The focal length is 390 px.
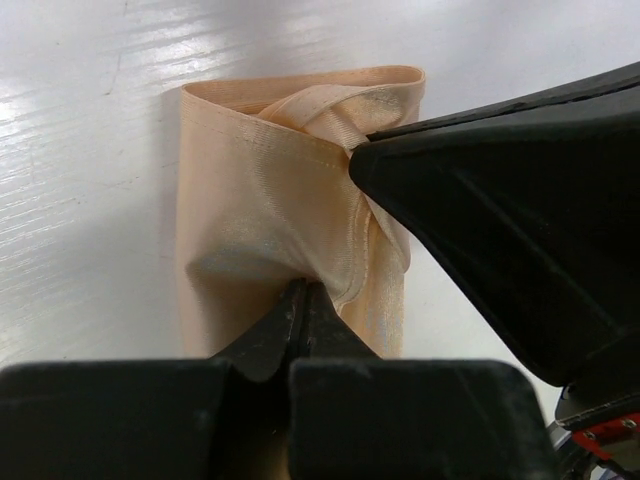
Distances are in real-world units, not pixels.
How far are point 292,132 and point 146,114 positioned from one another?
0.148 feet

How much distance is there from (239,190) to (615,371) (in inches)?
3.97

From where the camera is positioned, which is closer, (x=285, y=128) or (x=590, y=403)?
(x=590, y=403)

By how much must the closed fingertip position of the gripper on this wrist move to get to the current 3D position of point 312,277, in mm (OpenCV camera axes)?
(2, -5, -13)

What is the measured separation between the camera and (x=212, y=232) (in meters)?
0.120

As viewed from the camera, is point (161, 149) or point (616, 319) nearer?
point (616, 319)

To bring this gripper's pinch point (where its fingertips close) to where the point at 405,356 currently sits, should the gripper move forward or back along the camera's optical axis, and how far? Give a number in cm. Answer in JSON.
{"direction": "forward", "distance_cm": 6.2}

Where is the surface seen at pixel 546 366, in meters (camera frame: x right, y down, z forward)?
(0.053, 0.029, 0.092)

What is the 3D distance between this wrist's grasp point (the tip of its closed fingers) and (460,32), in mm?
125

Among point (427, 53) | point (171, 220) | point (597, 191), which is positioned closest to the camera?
point (597, 191)

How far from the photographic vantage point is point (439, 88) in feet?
0.551

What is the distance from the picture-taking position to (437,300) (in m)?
0.211

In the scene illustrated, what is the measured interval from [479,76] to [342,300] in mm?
121

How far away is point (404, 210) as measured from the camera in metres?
0.110

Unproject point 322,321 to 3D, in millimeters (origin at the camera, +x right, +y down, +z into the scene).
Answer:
(0, 19, 99)

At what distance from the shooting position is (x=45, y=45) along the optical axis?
0.331ft

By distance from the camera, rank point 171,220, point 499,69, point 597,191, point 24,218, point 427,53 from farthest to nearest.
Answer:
point 499,69, point 427,53, point 171,220, point 24,218, point 597,191

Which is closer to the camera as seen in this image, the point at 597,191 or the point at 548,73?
the point at 597,191

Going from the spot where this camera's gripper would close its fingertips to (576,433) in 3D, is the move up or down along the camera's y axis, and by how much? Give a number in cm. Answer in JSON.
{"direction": "down", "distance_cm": 2.4}

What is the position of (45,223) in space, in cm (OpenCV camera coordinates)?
(-8.1, -0.6, 11.3)

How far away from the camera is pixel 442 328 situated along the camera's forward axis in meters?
0.221

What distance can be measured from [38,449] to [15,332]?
0.114 m

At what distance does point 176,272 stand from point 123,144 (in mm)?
45

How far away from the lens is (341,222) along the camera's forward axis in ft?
0.437

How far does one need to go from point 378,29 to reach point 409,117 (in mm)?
44

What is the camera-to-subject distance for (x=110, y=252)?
0.406 feet

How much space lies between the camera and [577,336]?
0.084 metres
